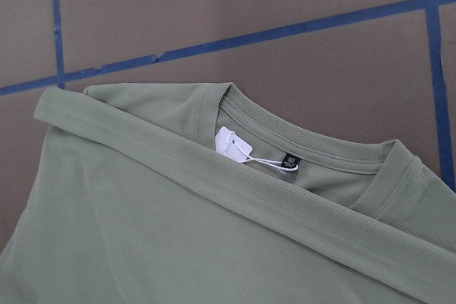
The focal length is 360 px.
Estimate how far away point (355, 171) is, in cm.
32.2
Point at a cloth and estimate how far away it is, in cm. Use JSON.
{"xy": [156, 249], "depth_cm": 37.5}
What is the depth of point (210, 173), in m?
0.359
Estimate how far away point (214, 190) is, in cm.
35.8
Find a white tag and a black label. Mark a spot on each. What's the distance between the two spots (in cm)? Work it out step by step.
White tag: pixel (225, 146), depth ≈ 35.7 cm
Black label: pixel (289, 161), depth ≈ 33.7 cm
Difference in the image plane ≈ 6.3 cm
Depth difference = 35.7 − 33.7 = 2.0 cm
Straight-line distance = √(difference in the image plane² + depth difference²) = √(6.3² + 2.0²) = 6.6 cm
